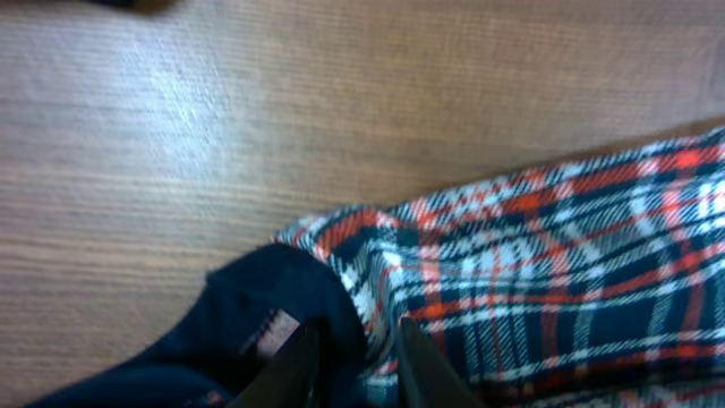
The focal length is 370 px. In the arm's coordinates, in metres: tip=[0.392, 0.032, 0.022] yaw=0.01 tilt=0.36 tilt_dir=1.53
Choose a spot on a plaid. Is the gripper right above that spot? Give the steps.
Plaid: at (549, 264)
Going straight down, the gripper lands at: (358, 310)
Gap right in the picture ≈ 0.067 m
Gap up in the picture ≈ 0.010 m
Picture right, in the arm's axes = (cos(yaw), sin(yaw)) = (cos(0.01), sin(0.01)) = (1.000, 0.010)
Picture up, in the arm's axes = (-sin(yaw), cos(yaw)) = (-0.010, 1.000)
Move = gap right × picture right + gap up × picture up = 0.067 × (1.000, 0.010) + 0.010 × (-0.010, 1.000) = (0.067, 0.011) m
New position = tip + move = (0.392, 0.032) + (0.067, 0.011) = (0.459, 0.043) m
Length of the move = √(0.067² + 0.011²) = 0.068 m
Lined up (within 0.02 m)? 0.068 ≥ 0.02, so no
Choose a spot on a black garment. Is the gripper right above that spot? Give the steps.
Black garment: at (195, 366)
Going straight down, the gripper lands at: (358, 310)
Gap right in the picture ≈ -0.057 m
Gap up in the picture ≈ -0.026 m
Picture right, in the arm's axes = (cos(yaw), sin(yaw)) = (cos(0.01), sin(0.01)) = (1.000, 0.010)
Picture up, in the arm's axes = (-sin(yaw), cos(yaw)) = (-0.010, 1.000)
Move = gap right × picture right + gap up × picture up = -0.057 × (1.000, 0.010) + (-0.026) × (-0.010, 1.000) = (-0.057, -0.027) m
New position = tip + move = (0.392, 0.032) + (-0.057, -0.027) = (0.335, 0.005) m
Length of the move = √((-0.057)² + (-0.027)²) = 0.063 m
Lined up (within 0.02 m)? 0.063 ≥ 0.02, so no
